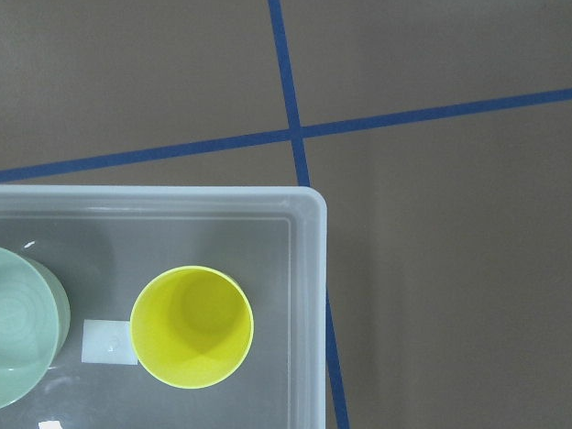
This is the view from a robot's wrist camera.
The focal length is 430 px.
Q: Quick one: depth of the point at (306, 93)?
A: ~36.0 centimetres
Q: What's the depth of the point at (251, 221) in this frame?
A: ~35.2 centimetres
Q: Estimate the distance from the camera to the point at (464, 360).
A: ~35.4 centimetres
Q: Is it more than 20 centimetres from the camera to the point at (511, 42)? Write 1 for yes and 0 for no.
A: 1
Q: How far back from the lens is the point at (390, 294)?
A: ~35.4 centimetres
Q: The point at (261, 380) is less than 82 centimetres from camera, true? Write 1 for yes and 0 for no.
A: 1
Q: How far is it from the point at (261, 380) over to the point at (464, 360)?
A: ~16.9 centimetres
